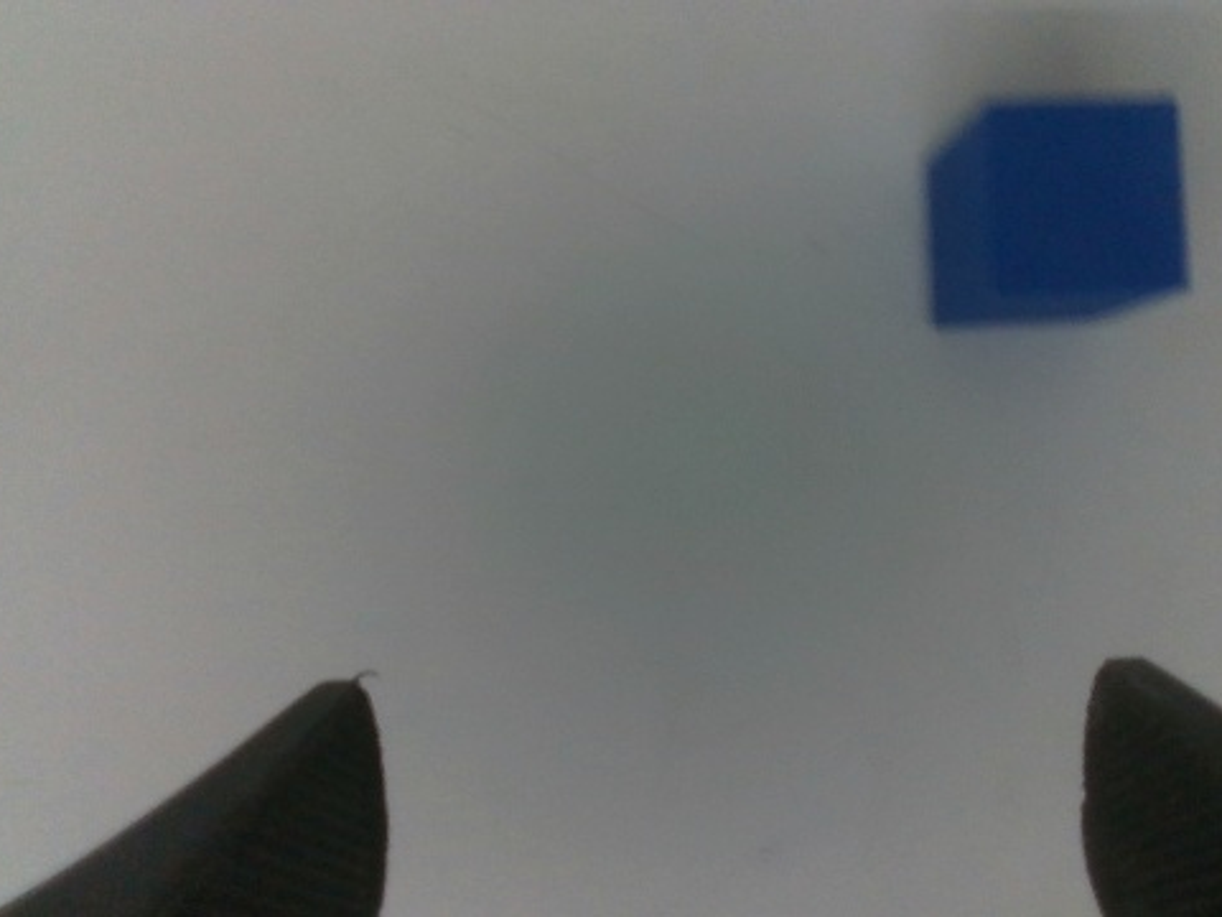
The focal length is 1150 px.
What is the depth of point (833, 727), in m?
0.318
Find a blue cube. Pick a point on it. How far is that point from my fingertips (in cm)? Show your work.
Where the fingertips would meet: at (743, 741), depth: about 11.9 cm
Blue cube: at (1057, 210), depth: about 27.1 cm
Ahead = object depth - fingertip depth = 27.1 - 11.9 = 15.2 cm
Right of the fingertips: about 7.8 cm
Down from the fingertips: about -8.8 cm
Total distance = sqrt(ahead^2 + right^2 + down^2) = sqrt(15.2^2 + 7.8^2 + (-8.8)^2) = 19.2 cm
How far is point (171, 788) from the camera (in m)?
0.304
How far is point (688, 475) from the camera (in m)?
0.314
